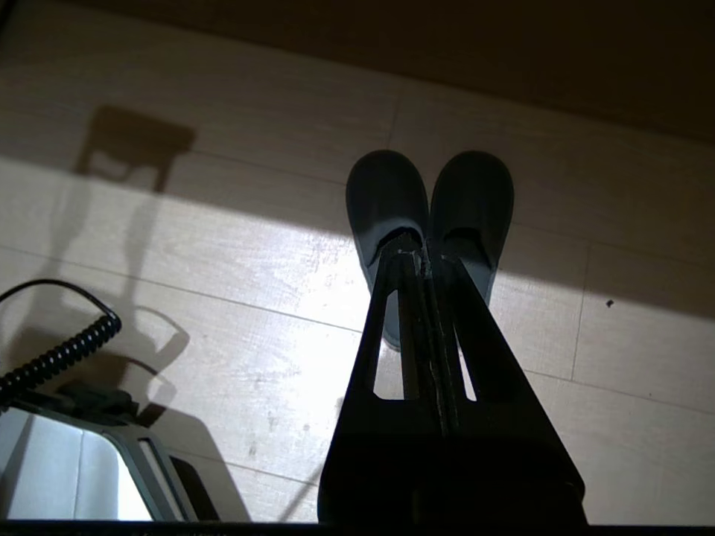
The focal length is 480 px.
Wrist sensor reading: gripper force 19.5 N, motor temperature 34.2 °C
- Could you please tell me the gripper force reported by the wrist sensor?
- The reported gripper force is 19.5 N.
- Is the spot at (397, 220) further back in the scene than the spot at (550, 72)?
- no
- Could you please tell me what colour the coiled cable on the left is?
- The coiled cable is black.
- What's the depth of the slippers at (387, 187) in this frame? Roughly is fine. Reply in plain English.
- About 63 cm from the camera.
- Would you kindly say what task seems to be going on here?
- The gripper seems to be picking up or setting down a pair of slippers on the floor.
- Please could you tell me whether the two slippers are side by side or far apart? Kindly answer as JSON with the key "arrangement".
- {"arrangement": "side by side"}
